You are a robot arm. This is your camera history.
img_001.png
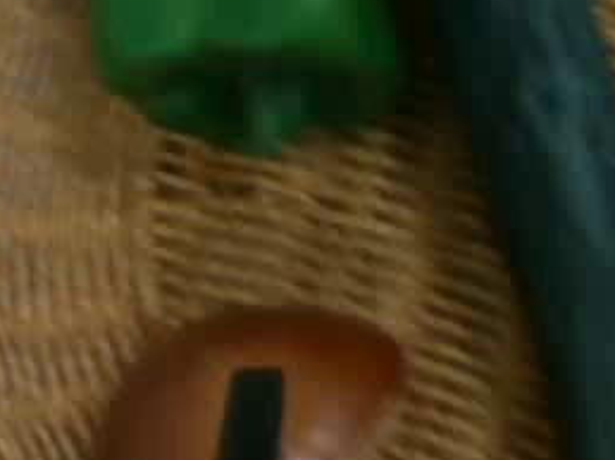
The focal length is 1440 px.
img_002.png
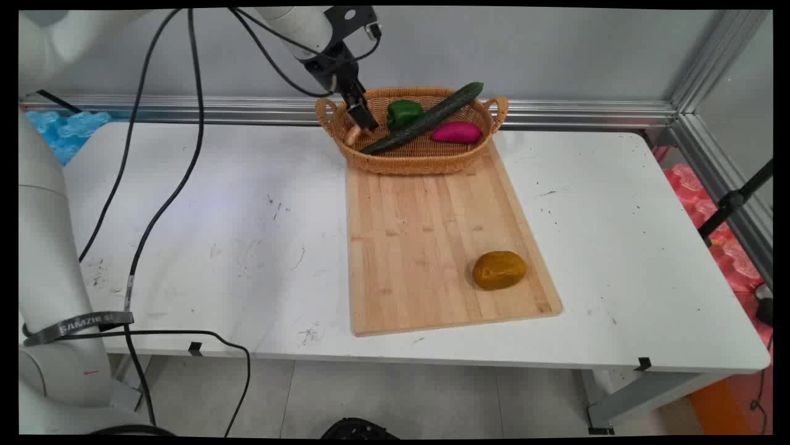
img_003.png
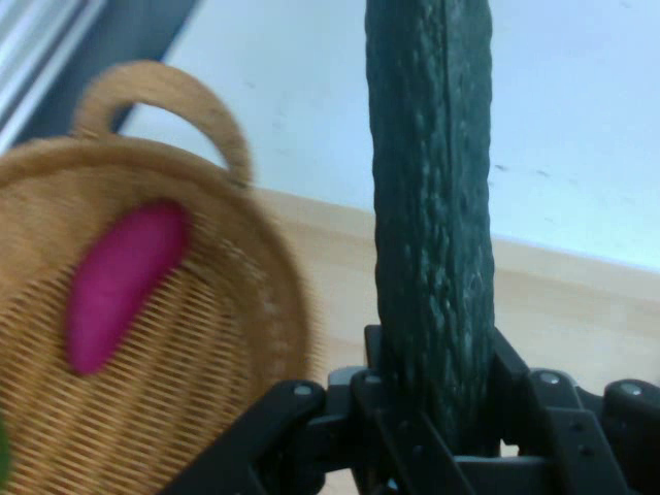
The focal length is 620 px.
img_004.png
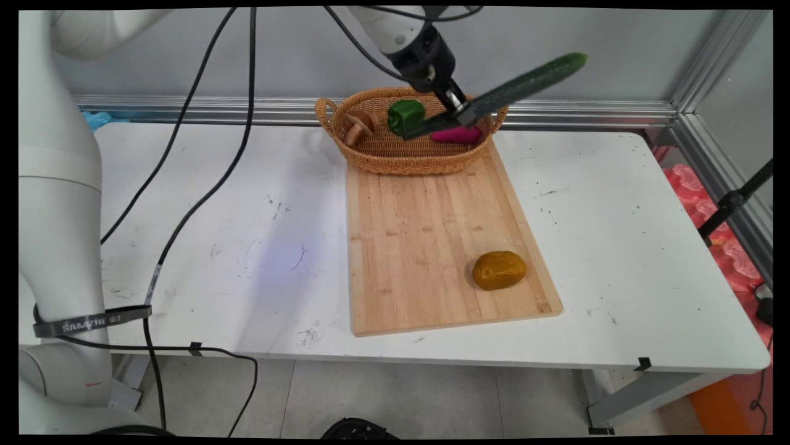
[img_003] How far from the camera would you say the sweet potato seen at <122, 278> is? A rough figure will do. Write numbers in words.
Thirty-six centimetres
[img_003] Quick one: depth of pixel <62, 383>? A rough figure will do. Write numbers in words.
Thirty-seven centimetres
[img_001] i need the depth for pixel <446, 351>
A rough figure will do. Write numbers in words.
Thirty-three centimetres
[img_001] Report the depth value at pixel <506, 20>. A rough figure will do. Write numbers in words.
Twenty-eight centimetres
